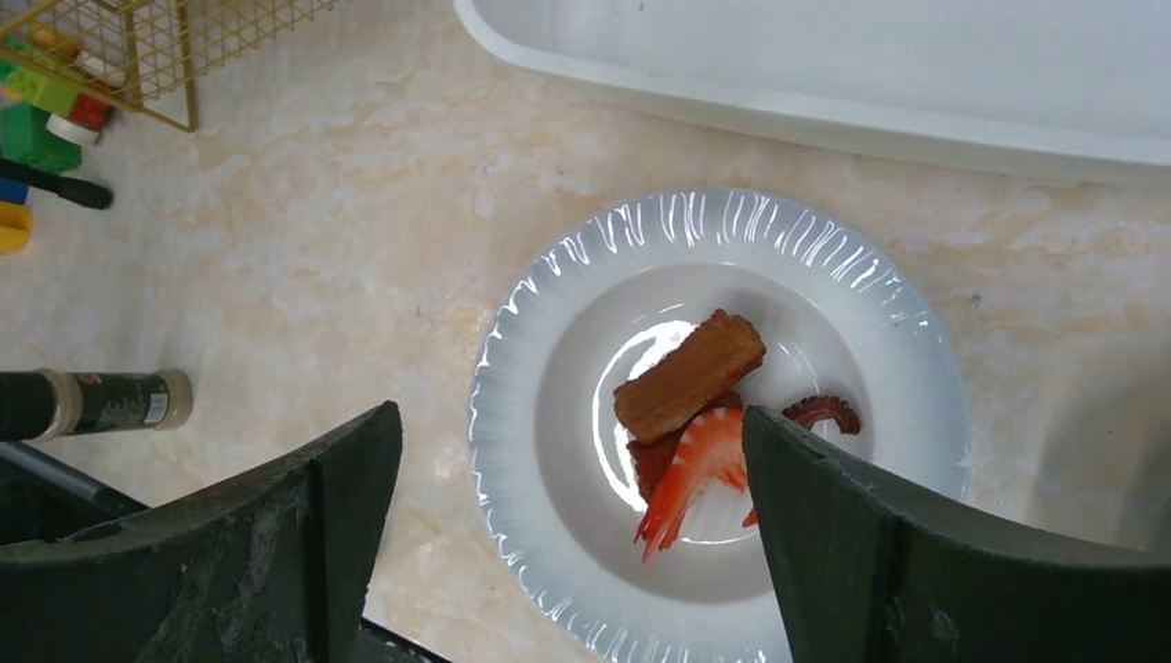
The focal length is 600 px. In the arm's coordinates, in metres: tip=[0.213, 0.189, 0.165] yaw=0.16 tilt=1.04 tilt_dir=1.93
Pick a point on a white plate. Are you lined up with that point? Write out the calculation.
White plate: at (689, 252)
Spot straight below the gripper: (663, 419)
Error right in the image ~ 0.014 m
Error up in the image ~ 0.074 m
Image right, in the arm's axes = (cos(yaw), sin(yaw)) = (cos(0.16), sin(0.16)) = (0.987, 0.159)
Image up, in the arm's axes = (-sin(yaw), cos(yaw)) = (-0.159, 0.987)
Move = error right * image right + error up * image up = 0.014 * (0.987, 0.159) + 0.074 * (-0.159, 0.987) = (0.002, 0.075) m
New position = tip + move = (0.213, 0.189) + (0.002, 0.075) = (0.215, 0.264) m
Length of the move = sqrt(0.002**2 + 0.075**2) = 0.075 m
Lined up (within 0.02 m)? 0.075 >= 0.02, so no
